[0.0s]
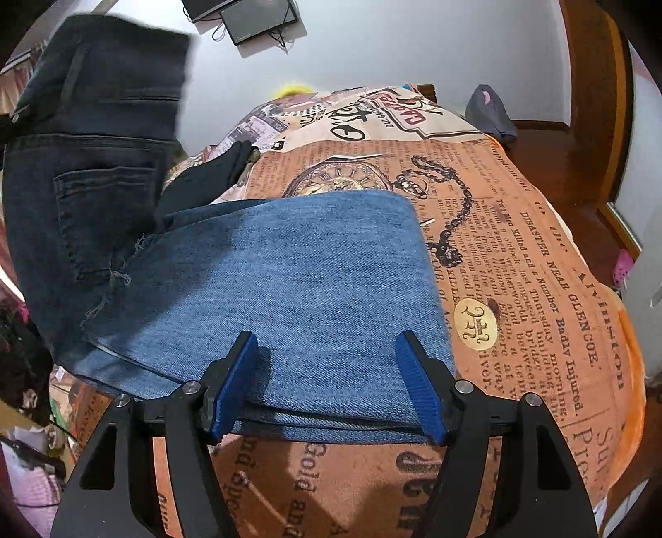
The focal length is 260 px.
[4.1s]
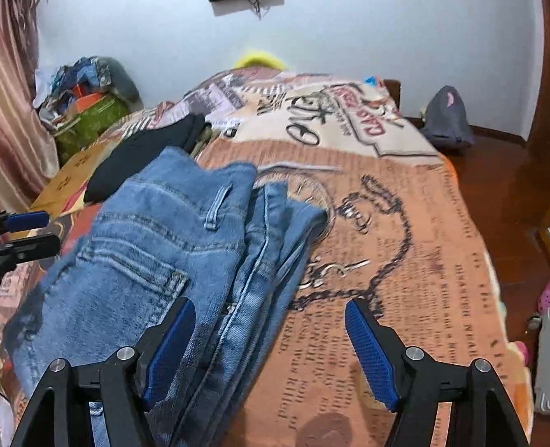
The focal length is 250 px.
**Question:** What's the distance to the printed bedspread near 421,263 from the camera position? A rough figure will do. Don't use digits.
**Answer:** Twenty-three centimetres.

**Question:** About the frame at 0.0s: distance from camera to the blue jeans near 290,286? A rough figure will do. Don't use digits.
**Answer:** Fifteen centimetres.

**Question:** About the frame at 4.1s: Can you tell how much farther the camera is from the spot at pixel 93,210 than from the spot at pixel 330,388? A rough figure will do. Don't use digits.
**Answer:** Twenty-four centimetres.

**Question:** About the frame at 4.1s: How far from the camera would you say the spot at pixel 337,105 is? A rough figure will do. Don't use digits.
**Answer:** Forty-five centimetres.

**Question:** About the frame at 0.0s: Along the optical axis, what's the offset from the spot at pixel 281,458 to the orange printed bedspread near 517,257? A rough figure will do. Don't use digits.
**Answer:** Nine centimetres.

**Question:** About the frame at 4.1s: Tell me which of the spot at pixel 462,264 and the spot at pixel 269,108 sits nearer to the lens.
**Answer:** The spot at pixel 462,264.

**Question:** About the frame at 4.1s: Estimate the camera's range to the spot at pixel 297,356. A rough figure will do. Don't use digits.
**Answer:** Sixteen centimetres.

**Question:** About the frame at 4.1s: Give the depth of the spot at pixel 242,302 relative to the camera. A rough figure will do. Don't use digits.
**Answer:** Fifteen centimetres.

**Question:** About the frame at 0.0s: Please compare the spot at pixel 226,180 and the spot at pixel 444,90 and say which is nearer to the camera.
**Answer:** The spot at pixel 226,180.

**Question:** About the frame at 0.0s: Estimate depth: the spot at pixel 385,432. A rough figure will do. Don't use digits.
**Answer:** Nine centimetres.

